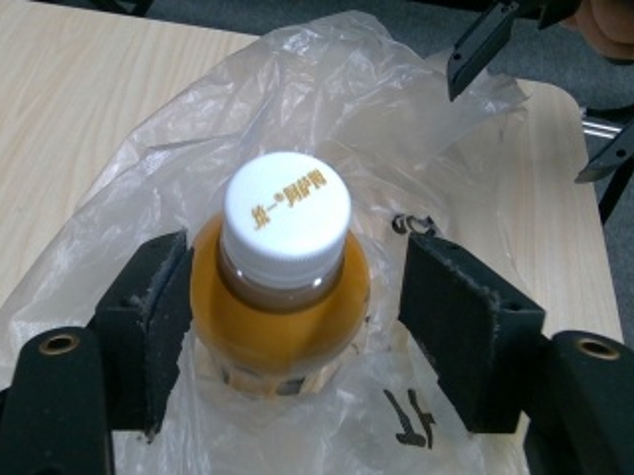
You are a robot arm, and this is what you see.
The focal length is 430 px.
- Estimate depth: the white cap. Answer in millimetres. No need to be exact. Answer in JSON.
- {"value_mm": 92}
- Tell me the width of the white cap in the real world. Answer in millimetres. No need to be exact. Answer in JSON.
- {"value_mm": 27}
